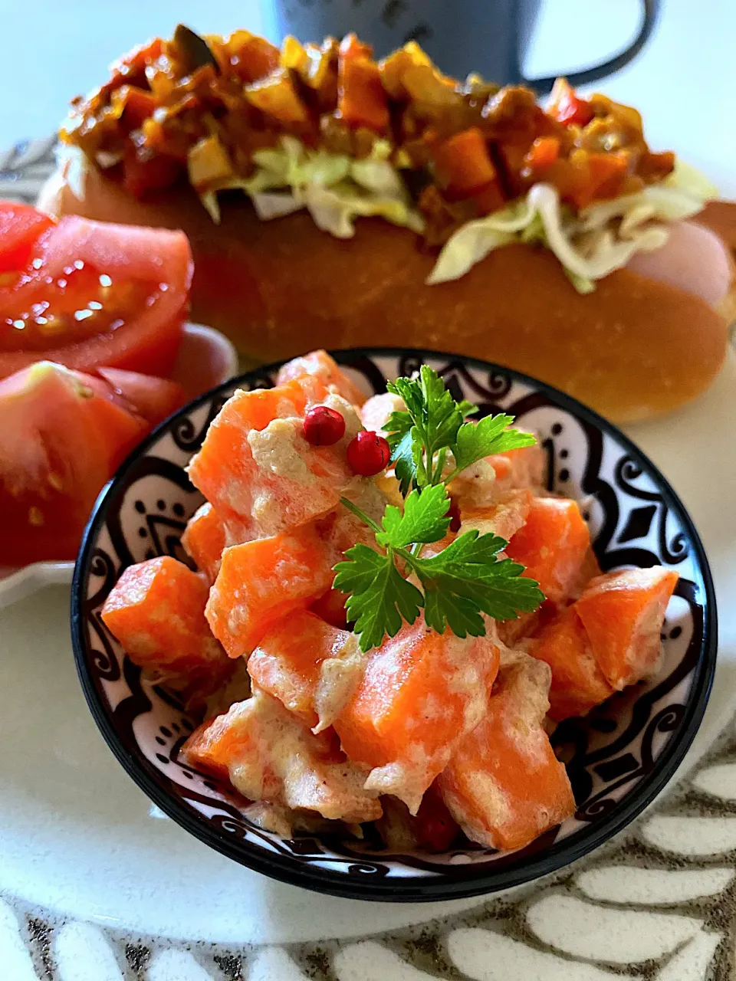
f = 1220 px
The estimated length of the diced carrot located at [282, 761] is 1.2 inches.
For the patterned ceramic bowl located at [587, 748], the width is 4.3 inches.
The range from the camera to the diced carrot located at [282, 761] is 7.6 inches.
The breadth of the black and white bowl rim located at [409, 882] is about 3.8 inches.
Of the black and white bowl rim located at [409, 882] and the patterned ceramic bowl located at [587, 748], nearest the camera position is the black and white bowl rim.
